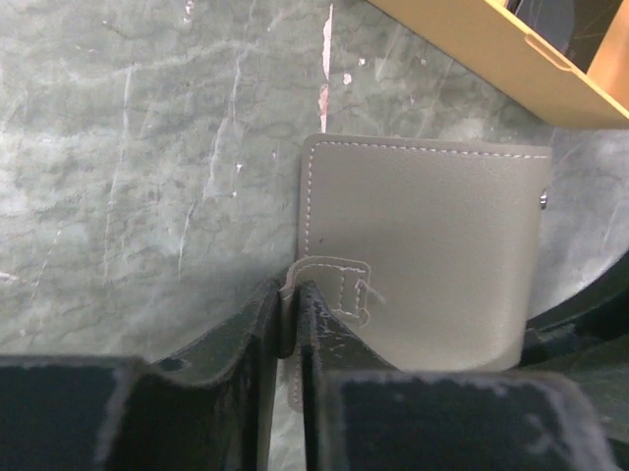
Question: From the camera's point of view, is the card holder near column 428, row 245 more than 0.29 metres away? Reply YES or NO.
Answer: NO

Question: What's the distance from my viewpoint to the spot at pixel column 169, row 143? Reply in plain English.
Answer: The distance from the camera to the spot at pixel column 169, row 143 is 0.134 metres.

